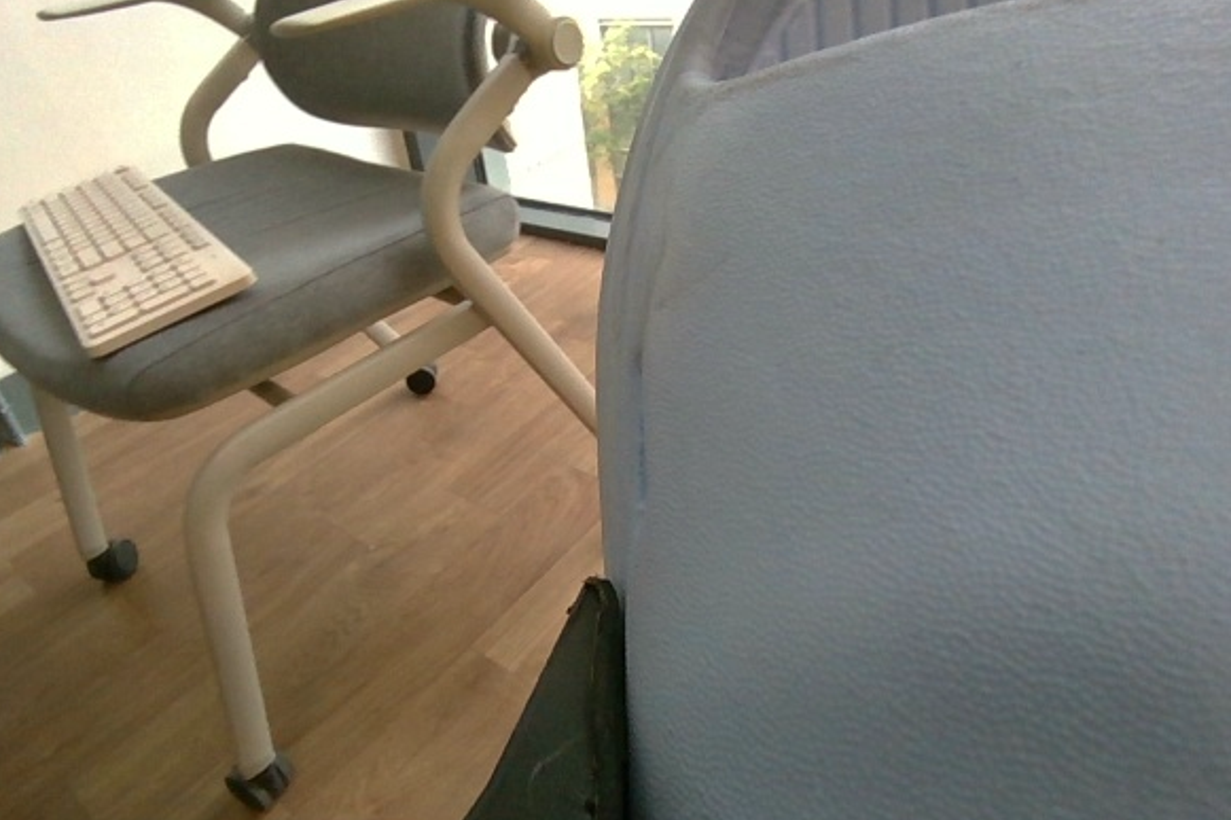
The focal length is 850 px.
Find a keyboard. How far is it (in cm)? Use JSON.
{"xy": [132, 257], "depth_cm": 67.7}
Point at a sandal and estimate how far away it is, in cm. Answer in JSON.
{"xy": [935, 458], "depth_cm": 6.3}
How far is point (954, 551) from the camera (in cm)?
6.2
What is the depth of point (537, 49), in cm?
62.5
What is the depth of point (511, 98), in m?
0.640
